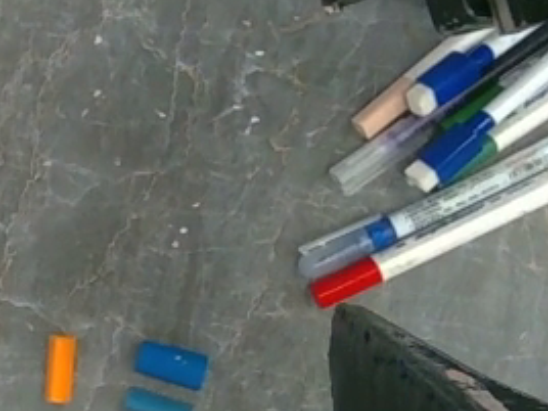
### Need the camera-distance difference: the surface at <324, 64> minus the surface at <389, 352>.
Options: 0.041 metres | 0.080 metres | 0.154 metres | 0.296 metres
0.296 metres

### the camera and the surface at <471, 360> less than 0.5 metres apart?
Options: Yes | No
Yes

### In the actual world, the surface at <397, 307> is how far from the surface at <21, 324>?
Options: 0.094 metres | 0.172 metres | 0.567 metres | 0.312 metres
0.172 metres

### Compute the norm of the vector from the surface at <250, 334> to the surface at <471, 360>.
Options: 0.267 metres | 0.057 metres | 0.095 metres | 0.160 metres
0.095 metres

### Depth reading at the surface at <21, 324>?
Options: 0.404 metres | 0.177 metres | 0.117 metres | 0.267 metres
0.404 metres

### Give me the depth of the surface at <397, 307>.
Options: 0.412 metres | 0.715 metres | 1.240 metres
0.412 metres

